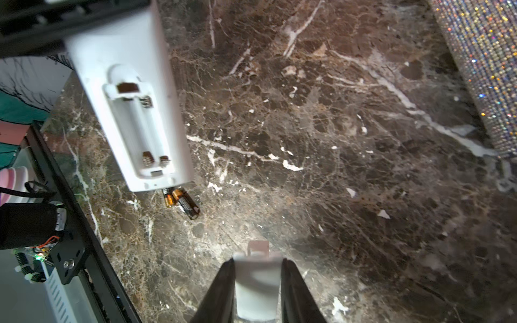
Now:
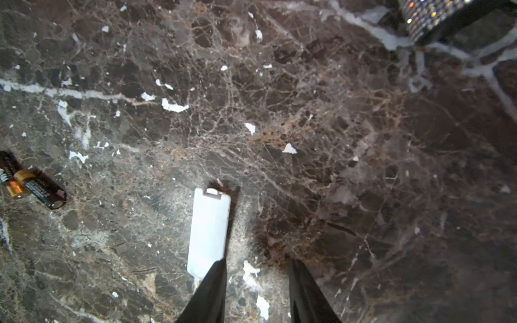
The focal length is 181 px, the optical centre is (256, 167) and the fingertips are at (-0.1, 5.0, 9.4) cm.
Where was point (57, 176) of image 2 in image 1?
[196, 197]
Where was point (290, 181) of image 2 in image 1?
[382, 240]
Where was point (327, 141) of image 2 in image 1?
[418, 214]
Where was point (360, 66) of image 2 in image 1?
[449, 164]
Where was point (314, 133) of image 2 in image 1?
[406, 206]
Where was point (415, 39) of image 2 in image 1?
[501, 152]
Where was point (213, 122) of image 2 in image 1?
[321, 183]
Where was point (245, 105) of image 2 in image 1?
[348, 175]
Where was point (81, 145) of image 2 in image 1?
[218, 179]
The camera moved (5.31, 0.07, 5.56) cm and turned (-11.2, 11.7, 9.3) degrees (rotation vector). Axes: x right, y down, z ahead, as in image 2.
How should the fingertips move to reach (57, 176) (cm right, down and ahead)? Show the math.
Match in image 1: (196, 197)
Lens distortion: small
Without the rotation = (196, 197) rotated by (11.2, -11.7, -9.3) degrees = (156, 176)
Disparity in x = 156 − 57 = 99 px
Pixels from centre = 156 − 256 = -100 px
Depth = (focal length × move right − pixels from centre × move ahead) / disparity = (181 × 5.31 − (-100) × 5.56) / 99 = (961.11 − (-556)) / 99 = 1517.11 / 99 = 15.3 cm
Right of the camera = (x − centre x) × depth / focal length = (57 − 256) × 15.3 / 181 = -16.8 cm
Down from the camera = (y − centre y) × depth / focal length = (176 − 167) × 15.3 / 181 = 0.8 cm
From the fingertips = (right, down, depth) − fingertips = (-16.8, 0.8, 15.3) − (-0.1, 5.0, 9.4) = (-16.7, -4.2, 5.9) cm
If I closed now, would that point be between the fingertips? no
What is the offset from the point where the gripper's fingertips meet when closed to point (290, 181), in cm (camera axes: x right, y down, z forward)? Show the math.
Match in image 1: (382, 240)
Lens distortion: small
Without the rotation = (382, 240) rotated by (11.2, -11.7, -9.3) degrees = (335, 181)
Disparity in x = 335 − 290 = 45 px
Pixels from centre = 335 − 256 = 79 px
Depth = (focal length × move right − pixels from centre × move ahead) / disparity = (181 × 5.31 − 79 × 5.56) / 45 = (961.11 − 439.24) / 45 = 521.87 / 45 = 11.6 cm
Right of the camera = (x − centre x) × depth / focal length = (290 − 256) × 11.6 / 181 = 2.2 cm
Down from the camera = (y − centre y) × depth / focal length = (181 − 167) × 11.6 / 181 = 0.9 cm
From the fingertips = (right, down, depth) − fingertips = (2.2, 0.9, 11.6) − (-0.1, 5.0, 9.4) = (2.3, -4.1, 2.2) cm
If I closed now, would that point be between the fingertips? no
